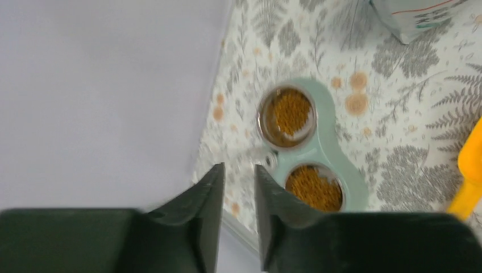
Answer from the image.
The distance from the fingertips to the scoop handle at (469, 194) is 34.7 centimeters.
